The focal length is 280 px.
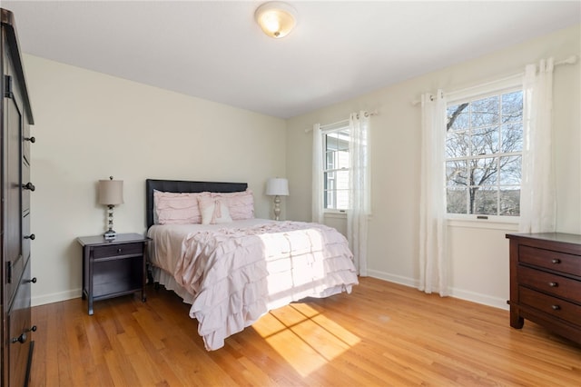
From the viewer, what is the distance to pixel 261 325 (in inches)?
95.6

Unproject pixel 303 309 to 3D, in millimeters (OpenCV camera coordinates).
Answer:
(129, 1132, 2781)

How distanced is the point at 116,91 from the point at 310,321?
3344 millimetres

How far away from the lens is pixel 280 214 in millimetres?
5145

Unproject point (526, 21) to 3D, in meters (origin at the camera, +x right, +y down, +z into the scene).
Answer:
(1.93, -1.41, 2.33)

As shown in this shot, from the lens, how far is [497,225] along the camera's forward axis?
2.81 meters

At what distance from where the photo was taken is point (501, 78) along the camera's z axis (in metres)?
2.75

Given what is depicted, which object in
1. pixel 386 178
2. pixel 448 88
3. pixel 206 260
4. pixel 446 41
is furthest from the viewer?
pixel 386 178

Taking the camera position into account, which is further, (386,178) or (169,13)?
(386,178)

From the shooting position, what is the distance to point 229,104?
14.3 feet

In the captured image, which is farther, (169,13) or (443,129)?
(443,129)

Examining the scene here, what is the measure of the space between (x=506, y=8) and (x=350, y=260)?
8.23 feet

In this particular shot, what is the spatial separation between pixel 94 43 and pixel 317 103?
110 inches

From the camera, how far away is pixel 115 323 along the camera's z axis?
243cm

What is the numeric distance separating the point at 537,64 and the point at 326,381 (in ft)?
10.3

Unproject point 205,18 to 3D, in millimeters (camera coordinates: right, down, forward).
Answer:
(-675, -1389, 2260)

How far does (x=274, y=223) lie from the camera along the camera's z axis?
3479mm

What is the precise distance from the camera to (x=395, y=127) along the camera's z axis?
3611mm

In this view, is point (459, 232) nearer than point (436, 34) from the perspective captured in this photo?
No

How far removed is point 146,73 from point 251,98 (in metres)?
1.39

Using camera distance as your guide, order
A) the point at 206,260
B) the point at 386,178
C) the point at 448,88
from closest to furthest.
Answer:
the point at 206,260 < the point at 448,88 < the point at 386,178

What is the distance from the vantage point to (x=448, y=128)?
3.23 m

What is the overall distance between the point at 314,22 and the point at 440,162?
77.4 inches
